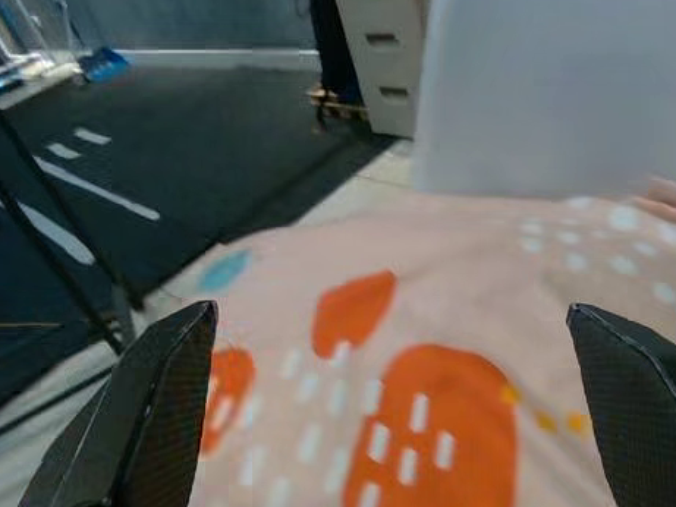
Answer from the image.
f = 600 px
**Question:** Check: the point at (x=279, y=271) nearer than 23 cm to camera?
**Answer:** No.

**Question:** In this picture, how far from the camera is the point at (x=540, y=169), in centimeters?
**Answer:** Around 36.2 cm.

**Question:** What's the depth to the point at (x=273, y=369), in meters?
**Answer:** Around 0.280 m.

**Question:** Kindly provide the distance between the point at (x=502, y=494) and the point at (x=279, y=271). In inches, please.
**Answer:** Around 7.4 in.

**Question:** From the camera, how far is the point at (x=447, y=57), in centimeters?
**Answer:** Around 36.4 cm.

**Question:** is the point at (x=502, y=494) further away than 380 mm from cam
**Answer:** No.

